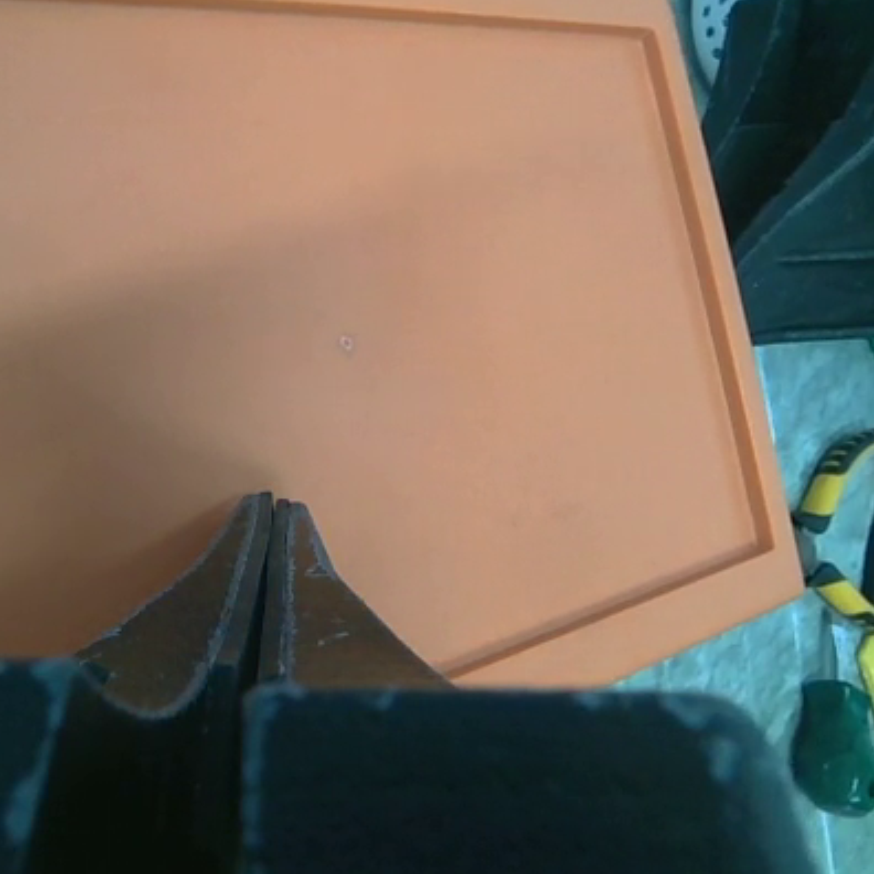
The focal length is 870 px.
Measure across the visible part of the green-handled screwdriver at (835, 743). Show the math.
True size ~ 8.7 cm
Edges: (835, 645), (835, 813)
Size in the image = 813 - 645 = 168 px
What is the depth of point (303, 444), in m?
0.16
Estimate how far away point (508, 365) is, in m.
0.18
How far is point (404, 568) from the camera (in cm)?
16.6
